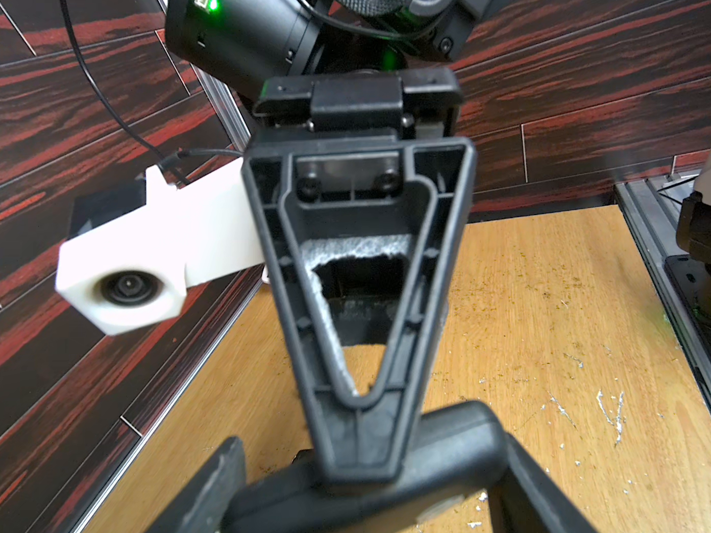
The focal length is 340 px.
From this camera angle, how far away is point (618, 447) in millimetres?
326

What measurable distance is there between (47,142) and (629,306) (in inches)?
31.44

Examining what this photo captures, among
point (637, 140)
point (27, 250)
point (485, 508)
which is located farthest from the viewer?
point (637, 140)

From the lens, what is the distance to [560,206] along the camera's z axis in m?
0.650

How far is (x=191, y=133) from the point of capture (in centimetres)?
68.9

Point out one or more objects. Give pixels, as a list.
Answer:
- black car key (449, 454)

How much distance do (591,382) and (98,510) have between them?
0.643 meters

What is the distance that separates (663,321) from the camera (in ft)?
1.309

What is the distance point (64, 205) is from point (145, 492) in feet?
1.276

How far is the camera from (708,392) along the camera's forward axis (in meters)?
0.343

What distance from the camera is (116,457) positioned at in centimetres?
53.9

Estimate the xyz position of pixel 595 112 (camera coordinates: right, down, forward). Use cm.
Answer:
(39.3, -23.6, 55.1)

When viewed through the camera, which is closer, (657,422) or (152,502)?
(657,422)

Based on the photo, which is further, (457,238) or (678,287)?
(678,287)

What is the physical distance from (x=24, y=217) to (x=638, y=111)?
0.902m

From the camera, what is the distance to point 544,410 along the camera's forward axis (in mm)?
371

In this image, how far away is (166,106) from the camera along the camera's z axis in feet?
2.107

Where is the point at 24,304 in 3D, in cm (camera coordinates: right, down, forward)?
(-42.9, 4.6, 45.0)
